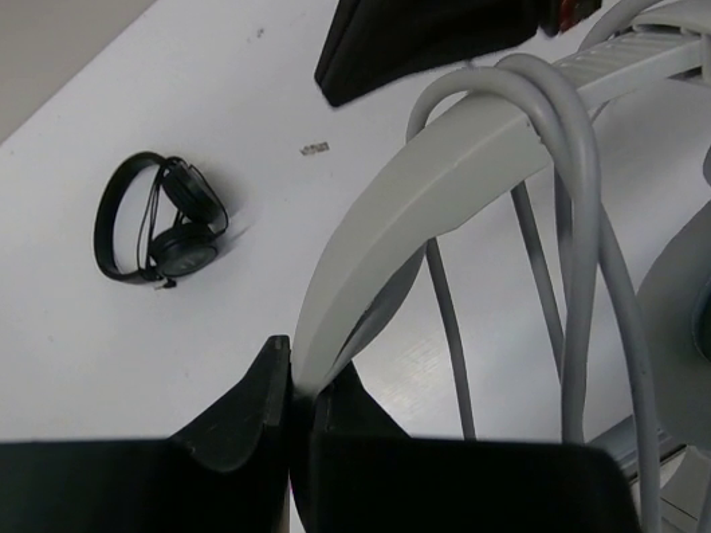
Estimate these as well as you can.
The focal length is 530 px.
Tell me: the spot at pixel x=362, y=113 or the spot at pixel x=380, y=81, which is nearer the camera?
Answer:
The spot at pixel x=380, y=81.
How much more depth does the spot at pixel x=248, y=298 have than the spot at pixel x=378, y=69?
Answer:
35.1 cm.
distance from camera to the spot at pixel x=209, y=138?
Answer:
61.1 cm.
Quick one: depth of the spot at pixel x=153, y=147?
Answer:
63.0 cm.
